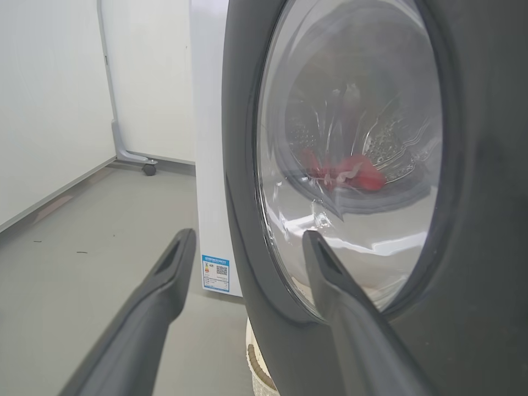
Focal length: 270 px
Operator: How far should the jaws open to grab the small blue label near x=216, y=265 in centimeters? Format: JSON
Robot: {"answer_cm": 6}
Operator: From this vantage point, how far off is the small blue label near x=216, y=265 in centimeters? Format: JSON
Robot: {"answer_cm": 58}
